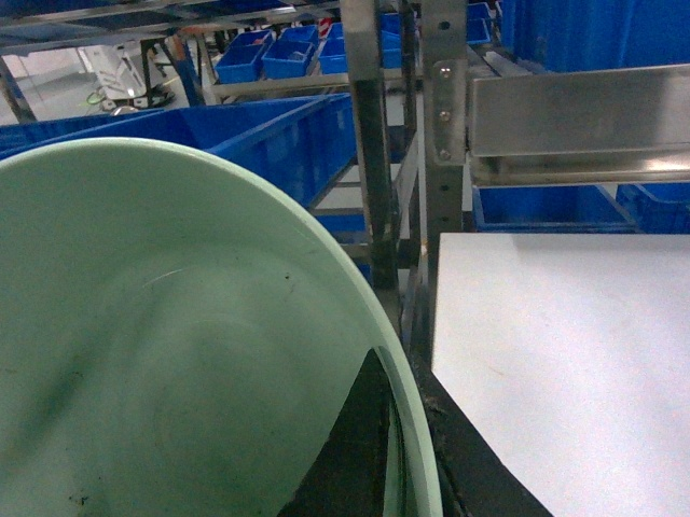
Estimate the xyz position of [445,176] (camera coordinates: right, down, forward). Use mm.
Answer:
(128, -127, 590)

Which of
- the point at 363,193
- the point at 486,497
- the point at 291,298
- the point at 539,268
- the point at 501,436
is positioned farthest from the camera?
the point at 363,193

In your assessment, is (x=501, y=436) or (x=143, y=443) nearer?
(x=143, y=443)

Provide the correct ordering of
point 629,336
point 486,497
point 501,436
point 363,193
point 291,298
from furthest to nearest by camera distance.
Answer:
point 363,193, point 629,336, point 501,436, point 291,298, point 486,497

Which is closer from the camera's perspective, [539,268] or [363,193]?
[539,268]

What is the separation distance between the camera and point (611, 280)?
43.1 centimetres

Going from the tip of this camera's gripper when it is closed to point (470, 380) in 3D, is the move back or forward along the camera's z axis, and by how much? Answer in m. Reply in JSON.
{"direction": "forward", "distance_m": 0.249}

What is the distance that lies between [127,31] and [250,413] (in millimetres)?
1216

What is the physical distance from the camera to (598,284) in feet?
1.407

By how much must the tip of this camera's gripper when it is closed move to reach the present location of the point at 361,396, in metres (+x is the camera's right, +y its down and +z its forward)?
(-0.007, 0.001, -0.022)

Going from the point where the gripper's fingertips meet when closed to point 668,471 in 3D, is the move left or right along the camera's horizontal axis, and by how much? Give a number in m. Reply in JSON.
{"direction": "right", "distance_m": 0.195}

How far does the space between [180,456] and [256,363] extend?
0.111 feet

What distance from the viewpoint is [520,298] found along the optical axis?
0.423 metres

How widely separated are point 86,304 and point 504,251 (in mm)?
449

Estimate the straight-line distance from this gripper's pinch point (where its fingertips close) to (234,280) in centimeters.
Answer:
4.4

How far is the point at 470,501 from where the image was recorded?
0.061m

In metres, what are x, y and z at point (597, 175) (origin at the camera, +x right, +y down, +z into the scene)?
(0.241, -0.093, 0.422)

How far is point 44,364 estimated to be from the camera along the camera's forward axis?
4.53 inches

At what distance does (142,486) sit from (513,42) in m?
0.787

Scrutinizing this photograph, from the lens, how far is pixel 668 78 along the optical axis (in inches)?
13.71

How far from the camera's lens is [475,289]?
441 mm

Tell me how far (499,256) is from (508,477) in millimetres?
443

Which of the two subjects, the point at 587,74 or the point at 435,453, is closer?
the point at 435,453

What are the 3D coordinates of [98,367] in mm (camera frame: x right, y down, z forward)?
(-70, 27, 119)

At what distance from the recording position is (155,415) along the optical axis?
11.8cm

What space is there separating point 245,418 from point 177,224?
0.172 feet

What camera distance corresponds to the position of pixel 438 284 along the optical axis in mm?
453
